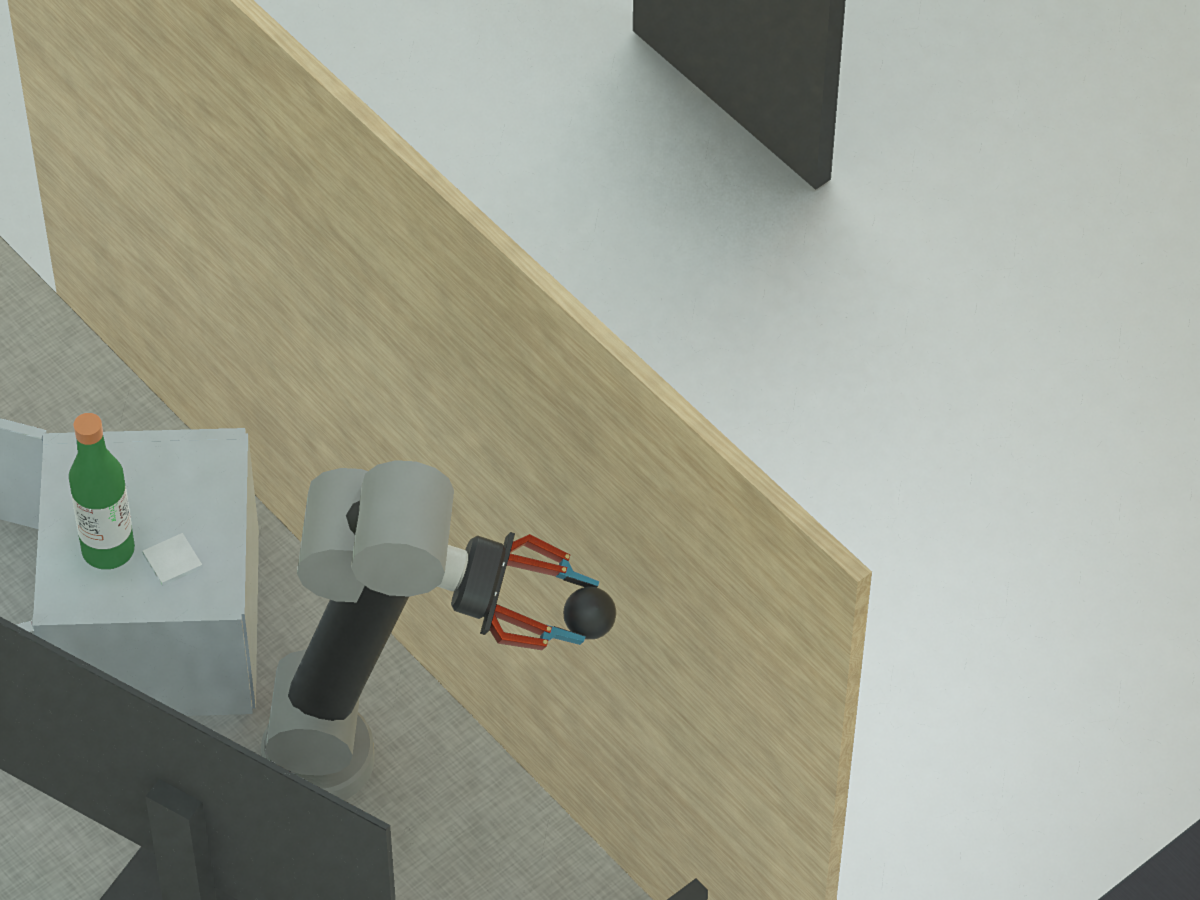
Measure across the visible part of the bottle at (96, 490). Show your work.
True size ≈ 6.0 cm
Endpoints: (71, 495), (125, 486)
Size in pixels = √((125 − 71)² + (495 − 486)²) = 55 px
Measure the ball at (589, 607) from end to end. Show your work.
True size ≈ 5.5 cm
Endpoints: (589, 587), (589, 639)
Size in pixels = 639 − 587 = 52 px
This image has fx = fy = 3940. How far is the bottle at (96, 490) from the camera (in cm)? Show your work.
Distance from the camera = focal length × true size ÷ size in pixels = 3940 × 6.0 ÷ 55 = 429.8 cm
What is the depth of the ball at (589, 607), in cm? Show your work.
Distance from the camera = focal length × true size ÷ size in pixels = 3940 × 5.5 ÷ 52 = 416.7 cm
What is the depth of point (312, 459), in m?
5.061
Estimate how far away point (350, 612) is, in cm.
416.5
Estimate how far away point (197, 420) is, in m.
5.335
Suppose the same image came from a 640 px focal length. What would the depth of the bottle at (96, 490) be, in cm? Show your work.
Distance from the camera = focal length × true size ÷ size in pixels = 640 × 6.0 ÷ 55 = 69.8 cm
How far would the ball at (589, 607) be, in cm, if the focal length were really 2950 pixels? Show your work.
Distance from the camera = focal length × true size ÷ size in pixels = 2950 × 5.5 ÷ 52 = 312.0 cm
